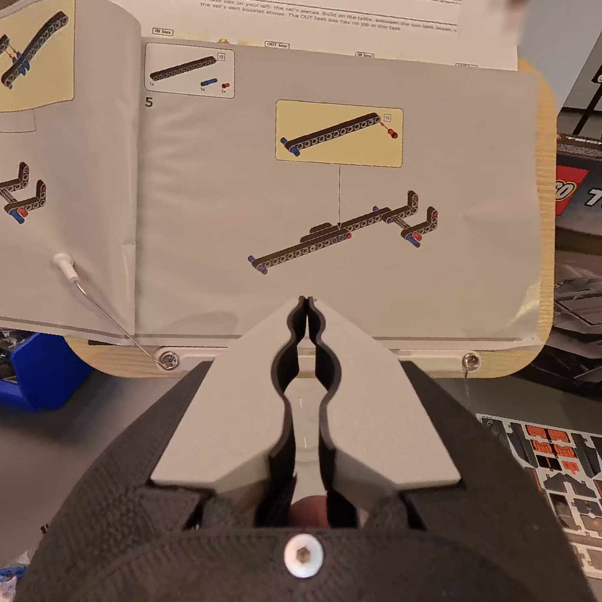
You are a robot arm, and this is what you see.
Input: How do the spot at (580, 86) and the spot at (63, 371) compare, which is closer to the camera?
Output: That's the spot at (63, 371).
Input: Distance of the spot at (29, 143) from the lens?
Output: About 21.3 centimeters from the camera.
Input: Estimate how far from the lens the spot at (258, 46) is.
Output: Somewhere near 23.3 centimeters.
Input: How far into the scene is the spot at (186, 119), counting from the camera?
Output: I'd say 21.9 centimeters.
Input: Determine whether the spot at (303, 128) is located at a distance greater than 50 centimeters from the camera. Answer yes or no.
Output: no
